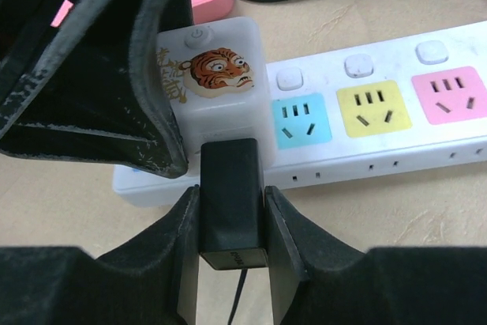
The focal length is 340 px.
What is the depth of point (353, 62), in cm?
19.7
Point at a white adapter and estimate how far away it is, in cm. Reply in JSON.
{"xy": [211, 52], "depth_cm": 15.1}
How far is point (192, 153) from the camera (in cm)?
15.8
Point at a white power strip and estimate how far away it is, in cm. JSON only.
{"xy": [415, 129], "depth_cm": 17.5}
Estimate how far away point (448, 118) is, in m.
0.174
